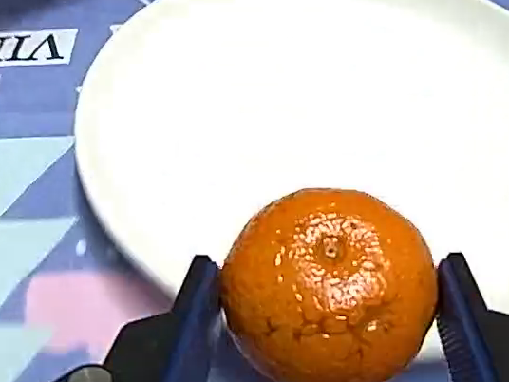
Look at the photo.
Input: I'm about to grab the mandarin @ (x=329, y=293). How wide is it? Round it. Say it as you would aloud.
Output: Four centimetres.
Input: Can you measure the mandarin @ (x=329, y=293) to the white plate @ (x=342, y=91)? Round it. Say it as you would aloud.
Output: Twenty-one centimetres.
Input: Tell me the distance between the camera and the white plate @ (x=342, y=91). Round it. Say it as you would aloud.
Output: Thirty-one centimetres.
